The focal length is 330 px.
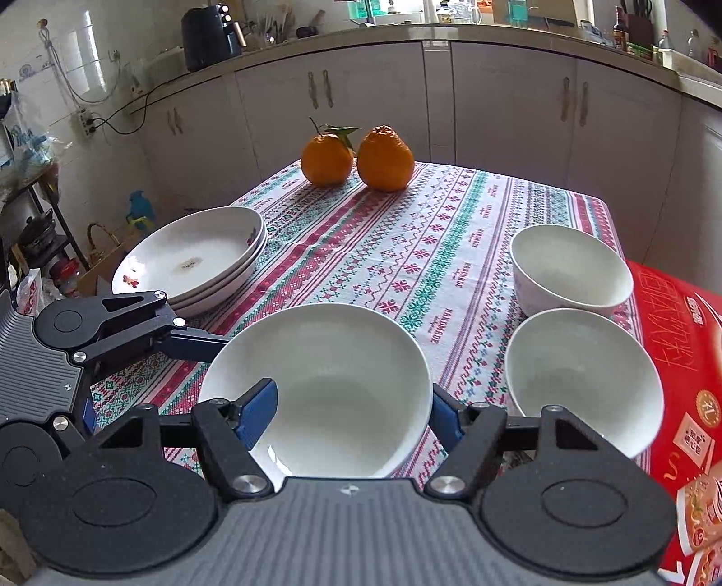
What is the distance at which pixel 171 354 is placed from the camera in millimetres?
168

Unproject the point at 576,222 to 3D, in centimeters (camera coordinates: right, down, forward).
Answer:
(29.5, -11.3, 35.4)

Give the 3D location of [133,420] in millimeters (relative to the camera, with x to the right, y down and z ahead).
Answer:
(-61, 31, 77)

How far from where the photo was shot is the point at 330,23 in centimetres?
115.1

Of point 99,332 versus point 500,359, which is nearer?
point 99,332

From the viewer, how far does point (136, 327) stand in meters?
0.154

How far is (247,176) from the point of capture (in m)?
1.410

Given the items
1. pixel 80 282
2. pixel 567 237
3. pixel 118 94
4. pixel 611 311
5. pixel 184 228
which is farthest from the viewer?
pixel 118 94

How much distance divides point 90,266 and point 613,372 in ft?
5.435

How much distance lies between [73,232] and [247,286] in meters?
1.679

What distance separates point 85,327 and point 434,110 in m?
1.083

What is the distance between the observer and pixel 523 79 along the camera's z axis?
0.710m

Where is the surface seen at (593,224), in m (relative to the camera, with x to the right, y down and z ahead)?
(0.321, -0.112, 0.347)

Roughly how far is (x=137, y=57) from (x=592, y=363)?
2.148 meters

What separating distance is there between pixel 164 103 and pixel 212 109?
1.139ft

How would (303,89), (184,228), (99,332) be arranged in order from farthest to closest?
(303,89)
(184,228)
(99,332)

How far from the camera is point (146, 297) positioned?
0.176 metres

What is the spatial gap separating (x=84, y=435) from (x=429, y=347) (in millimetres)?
230

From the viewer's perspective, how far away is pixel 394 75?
87.0 cm

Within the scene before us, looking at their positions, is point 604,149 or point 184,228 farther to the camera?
point 604,149

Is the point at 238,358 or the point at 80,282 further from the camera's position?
the point at 80,282

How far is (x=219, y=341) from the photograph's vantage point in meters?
0.168

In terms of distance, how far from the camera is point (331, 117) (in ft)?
3.491
